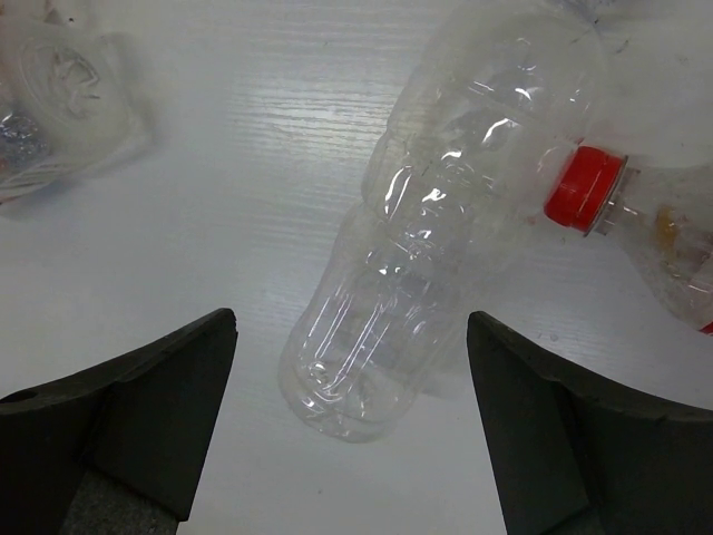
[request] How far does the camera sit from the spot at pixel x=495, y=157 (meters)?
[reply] Roughly 0.179 m from the viewpoint.
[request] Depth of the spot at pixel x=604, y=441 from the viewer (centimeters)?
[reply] Roughly 6.4 cm from the viewpoint.
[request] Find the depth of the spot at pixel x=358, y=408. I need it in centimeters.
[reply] Depth: 24.6 cm.
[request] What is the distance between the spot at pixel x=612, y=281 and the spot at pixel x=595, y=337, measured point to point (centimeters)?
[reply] Roughly 2.7 cm.
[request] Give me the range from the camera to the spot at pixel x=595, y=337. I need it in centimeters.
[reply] Somewhere near 19.5 cm.
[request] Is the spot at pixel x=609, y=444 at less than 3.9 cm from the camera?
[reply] no
